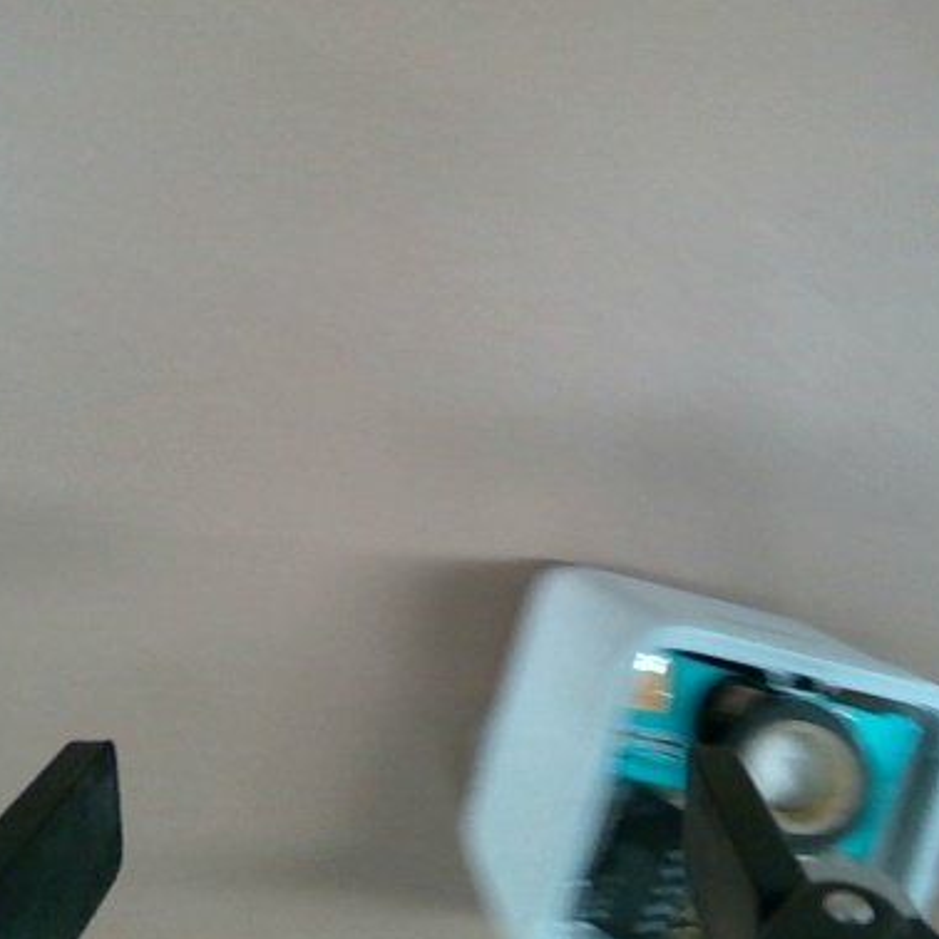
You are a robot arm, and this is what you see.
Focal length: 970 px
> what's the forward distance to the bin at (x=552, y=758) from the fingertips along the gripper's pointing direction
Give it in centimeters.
Counting only the direction the gripper points, the bin at (x=552, y=758) is ahead of the jaw tips by 20.3 cm.
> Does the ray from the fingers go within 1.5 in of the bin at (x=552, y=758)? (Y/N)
N
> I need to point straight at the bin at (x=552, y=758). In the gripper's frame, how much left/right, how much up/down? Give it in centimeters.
The sideways and vertical offset from the gripper's axis to the bin at (x=552, y=758) is 4.5 cm to the right and 7.8 cm down.
